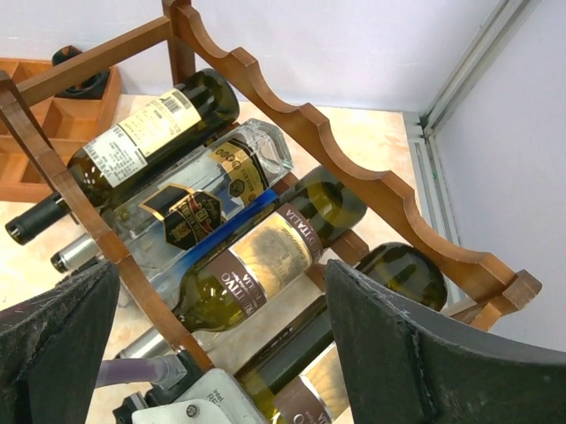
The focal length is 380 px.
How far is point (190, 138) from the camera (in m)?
0.43
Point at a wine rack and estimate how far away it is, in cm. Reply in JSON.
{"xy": [500, 289], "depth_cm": 27.1}
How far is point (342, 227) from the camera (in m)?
0.38
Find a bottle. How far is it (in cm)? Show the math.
Location: (198, 194)
Endpoints: (184, 163), (225, 220)
Apparent span = sqrt((225 - 184)^2 + (220 - 163)^2) = 70 px
True span: about 7.4 cm
Distance from the camera = focal length * true span / apparent span = 380 * 7.4 / 70 = 40.2 cm
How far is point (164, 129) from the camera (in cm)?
41.9
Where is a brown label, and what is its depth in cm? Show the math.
Location: (226, 267)
Endpoints: (217, 255), (259, 308)
Apparent span = sqrt((259 - 217)^2 + (308 - 255)^2) = 68 px
True span: about 6.3 cm
Distance from the camera = focal length * true span / apparent span = 380 * 6.3 / 68 = 35.2 cm
